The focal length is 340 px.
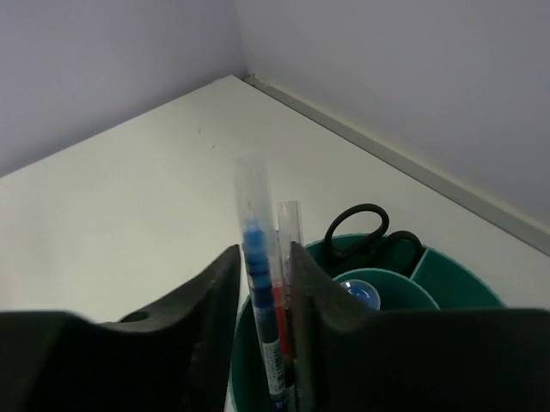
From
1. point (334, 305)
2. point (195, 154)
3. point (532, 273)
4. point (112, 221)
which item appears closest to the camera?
point (334, 305)

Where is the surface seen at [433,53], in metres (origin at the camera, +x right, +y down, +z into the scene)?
(0.157, -0.155, 0.337)

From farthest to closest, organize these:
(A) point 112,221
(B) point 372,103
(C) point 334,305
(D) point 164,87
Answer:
(D) point 164,87 > (B) point 372,103 > (A) point 112,221 > (C) point 334,305

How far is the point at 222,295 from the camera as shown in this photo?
97 mm

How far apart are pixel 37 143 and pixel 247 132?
0.343 m

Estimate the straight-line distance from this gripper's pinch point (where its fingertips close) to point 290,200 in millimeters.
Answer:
236

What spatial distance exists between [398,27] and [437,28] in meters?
0.047

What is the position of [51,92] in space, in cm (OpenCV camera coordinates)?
(-34.3, -17.7, 51.1)

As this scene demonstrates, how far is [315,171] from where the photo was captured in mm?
414

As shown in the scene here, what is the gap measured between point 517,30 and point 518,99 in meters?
0.057

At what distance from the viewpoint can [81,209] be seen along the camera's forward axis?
1.385ft

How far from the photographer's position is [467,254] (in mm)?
303

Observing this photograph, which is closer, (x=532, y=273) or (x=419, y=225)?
(x=532, y=273)

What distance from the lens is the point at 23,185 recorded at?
1.564 feet

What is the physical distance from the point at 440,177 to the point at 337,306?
1.208 feet

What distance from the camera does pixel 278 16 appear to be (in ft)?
1.673

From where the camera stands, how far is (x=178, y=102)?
59.7 centimetres

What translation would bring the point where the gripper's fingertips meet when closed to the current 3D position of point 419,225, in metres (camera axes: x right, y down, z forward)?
(0.146, -0.003, 0.185)

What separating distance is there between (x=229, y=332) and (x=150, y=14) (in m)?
0.579

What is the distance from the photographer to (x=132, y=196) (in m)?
0.426

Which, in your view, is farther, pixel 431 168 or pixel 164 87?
pixel 164 87

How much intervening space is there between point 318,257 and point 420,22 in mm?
266

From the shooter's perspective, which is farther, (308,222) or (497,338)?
(308,222)

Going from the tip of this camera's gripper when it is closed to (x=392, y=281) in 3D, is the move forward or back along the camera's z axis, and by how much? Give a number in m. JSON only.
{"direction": "forward", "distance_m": 0.023}

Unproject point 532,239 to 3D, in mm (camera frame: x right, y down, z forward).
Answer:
(241, 29, 317)

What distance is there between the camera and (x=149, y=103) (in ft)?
1.990

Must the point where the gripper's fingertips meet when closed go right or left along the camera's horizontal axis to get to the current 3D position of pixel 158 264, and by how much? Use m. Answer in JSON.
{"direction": "left", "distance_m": 0.114}
